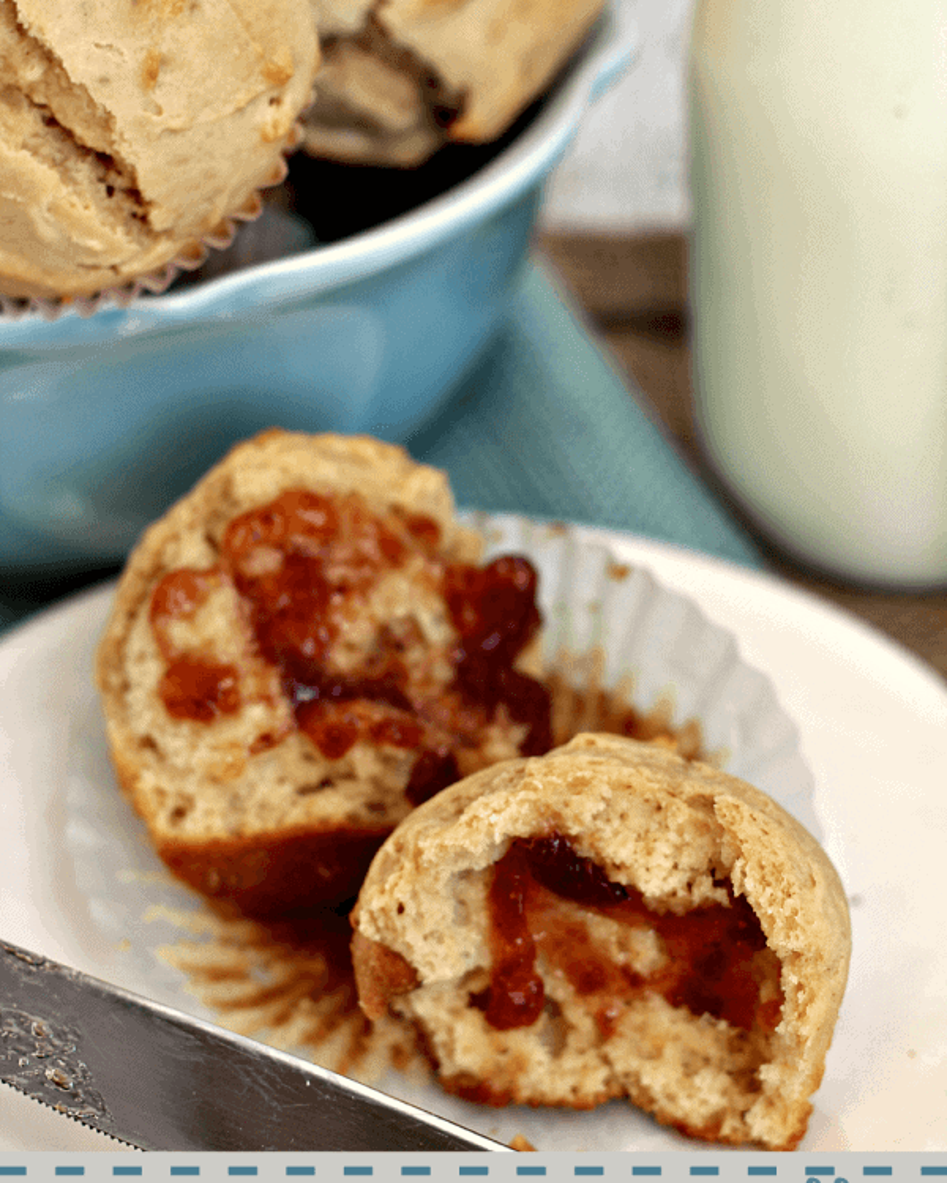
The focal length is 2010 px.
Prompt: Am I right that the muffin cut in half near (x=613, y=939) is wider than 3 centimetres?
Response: Yes.

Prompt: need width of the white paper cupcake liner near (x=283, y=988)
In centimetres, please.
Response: The white paper cupcake liner near (x=283, y=988): about 9.8 centimetres.

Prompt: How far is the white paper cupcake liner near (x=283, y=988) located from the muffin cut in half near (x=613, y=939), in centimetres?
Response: 4.9 centimetres

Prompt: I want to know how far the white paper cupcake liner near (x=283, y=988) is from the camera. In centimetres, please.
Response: That's 27.0 centimetres.

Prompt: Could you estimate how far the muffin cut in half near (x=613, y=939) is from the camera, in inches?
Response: It's 9.8 inches away.

